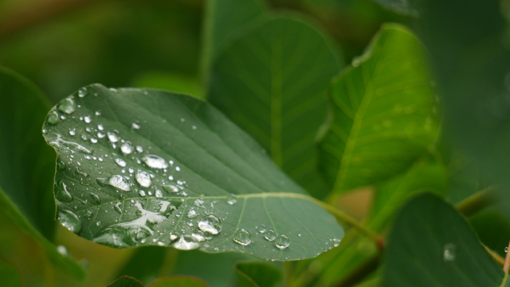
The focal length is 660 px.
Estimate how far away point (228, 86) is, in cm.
17.7
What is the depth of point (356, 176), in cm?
17.2
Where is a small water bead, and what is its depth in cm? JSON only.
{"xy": [116, 182], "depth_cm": 11.9}
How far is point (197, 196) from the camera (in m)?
0.13
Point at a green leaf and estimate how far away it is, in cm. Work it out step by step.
Pixel: (175, 178)
Endpoints: (43, 131), (341, 235)
Apparent span = √((341 - 43)² + (235 - 131)²) = 316 px
Real span ≈ 6.1 cm
Distance from the camera = focal length · real span / apparent span = 660 · 6.1 / 316 = 12.7 cm
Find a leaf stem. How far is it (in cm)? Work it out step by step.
Pixel: (353, 224)
Endpoints: (314, 199), (384, 244)
Apparent span = √((384 - 314)² + (244 - 199)²) = 83 px
Real span ≈ 1.9 cm
Distance from the camera = focal length · real span / apparent span = 660 · 1.9 / 83 = 15.1 cm
